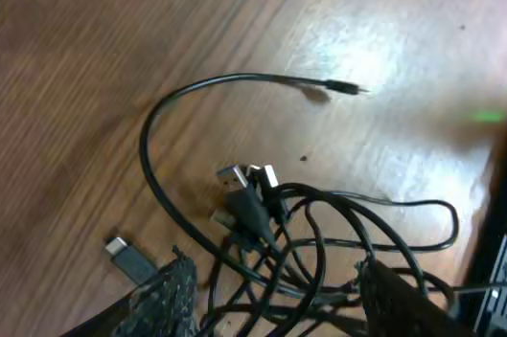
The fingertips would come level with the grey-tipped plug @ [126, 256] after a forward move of 5.0 cm.
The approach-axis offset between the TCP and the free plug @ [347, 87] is 14.9 cm.
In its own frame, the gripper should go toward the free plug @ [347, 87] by 4.4 cm right and 2.5 cm up.
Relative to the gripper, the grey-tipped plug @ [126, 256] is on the left.
